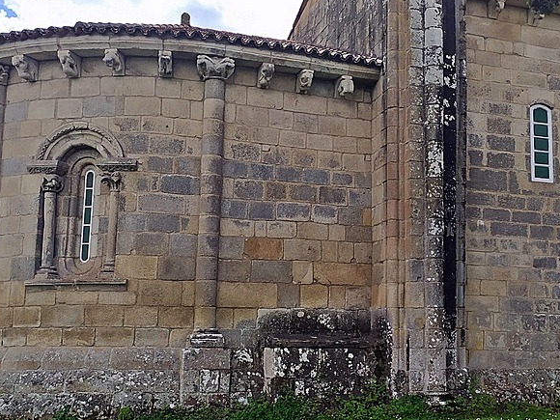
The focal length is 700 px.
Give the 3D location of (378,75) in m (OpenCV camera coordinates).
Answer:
(1.56, -2.14, 11.15)

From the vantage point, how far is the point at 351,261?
35.9 ft

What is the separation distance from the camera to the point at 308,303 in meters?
10.6

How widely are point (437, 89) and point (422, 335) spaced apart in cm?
372

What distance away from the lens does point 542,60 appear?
1180 cm

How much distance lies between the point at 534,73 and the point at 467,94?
1430 mm

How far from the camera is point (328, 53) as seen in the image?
10847 millimetres

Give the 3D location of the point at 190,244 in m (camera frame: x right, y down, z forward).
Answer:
(-1.29, 0.50, 10.14)

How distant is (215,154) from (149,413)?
3.78 metres

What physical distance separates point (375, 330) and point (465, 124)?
354 cm

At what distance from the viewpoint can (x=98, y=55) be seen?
10.4m

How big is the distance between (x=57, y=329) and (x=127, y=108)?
335 centimetres

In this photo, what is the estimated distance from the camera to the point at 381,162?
10.9 metres

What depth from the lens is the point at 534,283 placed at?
36.5 ft

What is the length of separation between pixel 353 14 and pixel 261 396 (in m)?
6.93

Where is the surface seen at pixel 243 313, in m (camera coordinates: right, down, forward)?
(-0.53, 1.52, 10.25)

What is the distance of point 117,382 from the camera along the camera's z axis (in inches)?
379

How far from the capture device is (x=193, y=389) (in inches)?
381
